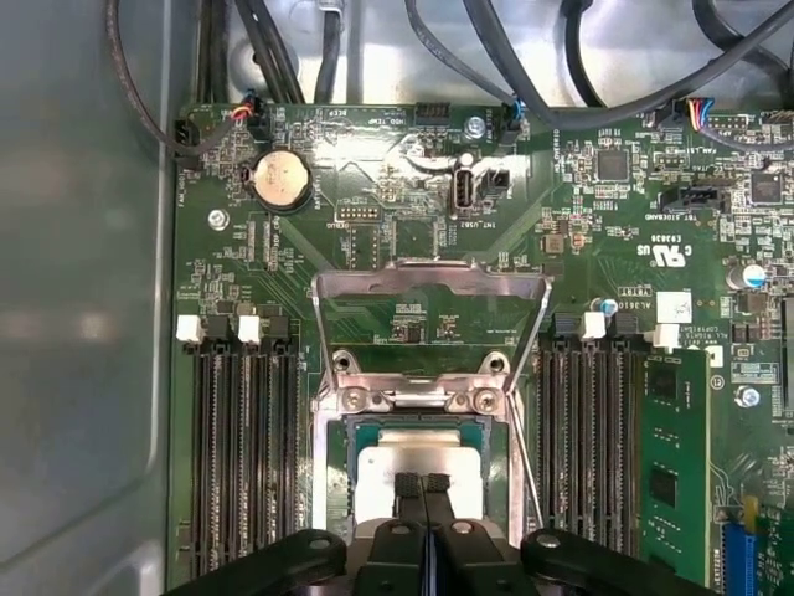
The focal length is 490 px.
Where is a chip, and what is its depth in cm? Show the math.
Position in the image: (613, 160)
Opposite edges: (597, 165), (628, 165)
Apparent size = 628 - 597 = 31 px
Physical size ≈ 1.2 cm
Distance from the camera = focal length * physical size / apparent size = 490 * 1.2 / 31 = 19.0 cm
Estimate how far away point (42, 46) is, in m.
0.116
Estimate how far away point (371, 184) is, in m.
0.182
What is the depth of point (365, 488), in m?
0.169
